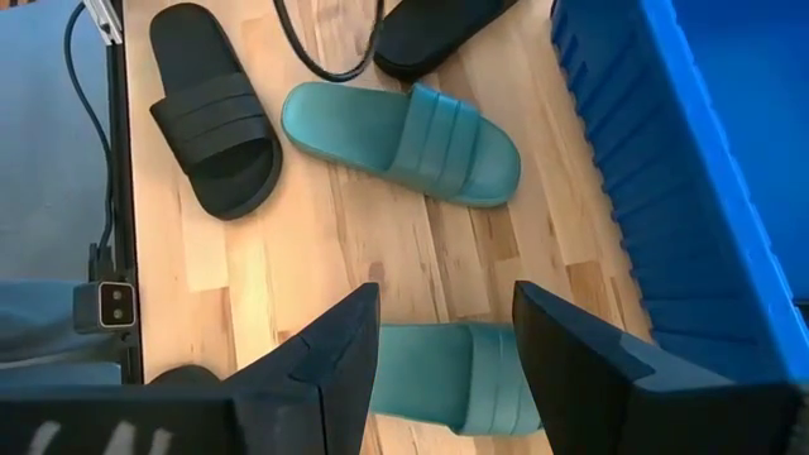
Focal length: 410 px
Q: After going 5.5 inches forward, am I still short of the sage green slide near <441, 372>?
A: Yes.
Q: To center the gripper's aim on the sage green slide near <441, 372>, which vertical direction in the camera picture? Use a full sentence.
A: To face the sage green slide near <441, 372> head-on, the arm should shift in its camera frame down.
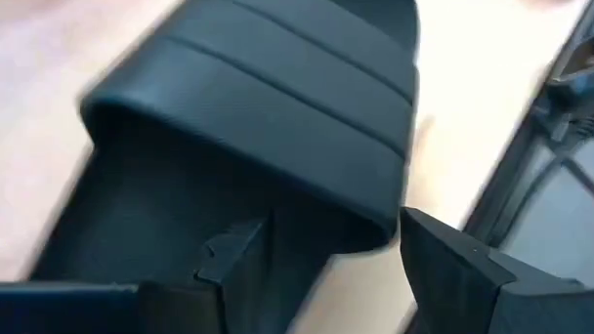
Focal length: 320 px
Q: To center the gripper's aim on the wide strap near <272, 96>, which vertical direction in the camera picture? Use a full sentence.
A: To face the wide strap near <272, 96> head-on, the arm should shift in its camera frame up.
